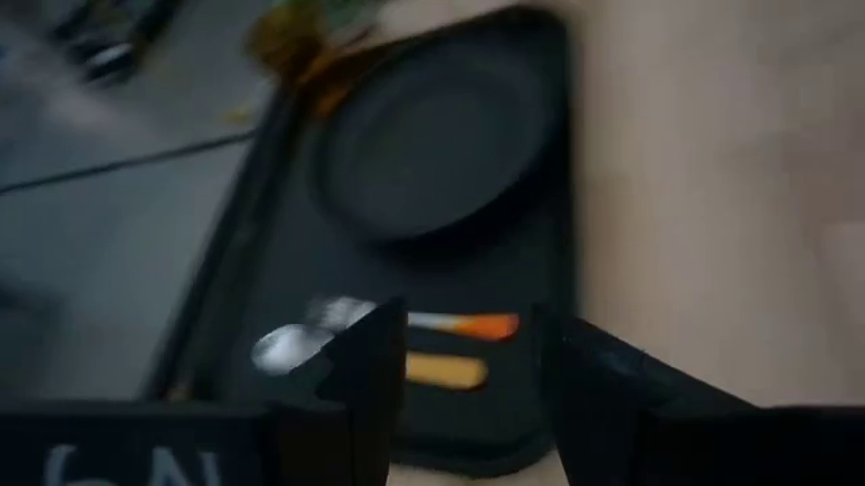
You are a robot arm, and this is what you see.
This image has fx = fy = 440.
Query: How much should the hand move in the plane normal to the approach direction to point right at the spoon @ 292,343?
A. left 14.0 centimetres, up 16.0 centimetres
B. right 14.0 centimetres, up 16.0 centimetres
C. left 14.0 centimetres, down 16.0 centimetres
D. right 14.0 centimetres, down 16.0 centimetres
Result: C
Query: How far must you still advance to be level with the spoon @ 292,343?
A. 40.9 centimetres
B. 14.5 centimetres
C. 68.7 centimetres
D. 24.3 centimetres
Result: D
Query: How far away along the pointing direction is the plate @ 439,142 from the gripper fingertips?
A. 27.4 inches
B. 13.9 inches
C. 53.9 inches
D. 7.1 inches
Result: B
